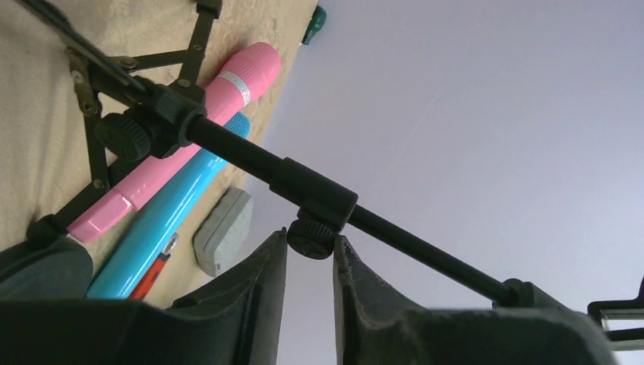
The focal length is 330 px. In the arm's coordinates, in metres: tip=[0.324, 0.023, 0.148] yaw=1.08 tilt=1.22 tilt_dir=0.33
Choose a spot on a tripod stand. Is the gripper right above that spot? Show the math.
Tripod stand: at (164, 113)
Where the gripper would land: (135, 150)
Offset right in the image ≈ 0.020 m
Offset up in the image ≈ 0.004 m
Image right, in the arm's axes = (cos(yaw), sin(yaw)) = (cos(1.08), sin(1.08)) = (0.471, 0.882)
Image up, in the arm's axes = (-sin(yaw), cos(yaw)) = (-0.882, 0.471)
Move = offset right × image right + offset up × image up = 0.020 × (0.471, 0.882) + 0.004 × (-0.882, 0.471) = (0.006, 0.020) m
Target = tip + move = (0.324, 0.023) + (0.006, 0.020) = (0.330, 0.043) m
Length of the move = √(0.006² + 0.020²) = 0.021 m
Lined up (within 0.02 m)? 0.021 ≥ 0.02, so no
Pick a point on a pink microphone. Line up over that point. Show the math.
Pink microphone: at (244, 79)
Where the gripper would land: (135, 150)
Offset right in the image ≈ 0.083 m
Offset up in the image ≈ -0.144 m (as if seen from straight overhead; perspective puts the point's pixel above the landing spot)
Image right, in the arm's axes = (cos(yaw), sin(yaw)) = (cos(1.08), sin(1.08)) = (0.471, 0.882)
Image up, in the arm's axes = (-sin(yaw), cos(yaw)) = (-0.882, 0.471)
Move = offset right × image right + offset up × image up = 0.083 × (0.471, 0.882) + (-0.144) × (-0.882, 0.471) = (0.166, 0.005) m
Target = tip + move = (0.324, 0.023) + (0.166, 0.005) = (0.490, 0.028) m
Length of the move = √(0.166² + 0.005²) = 0.166 m
Lined up already (within 0.02 m)? 0.166 ≥ 0.02, so no
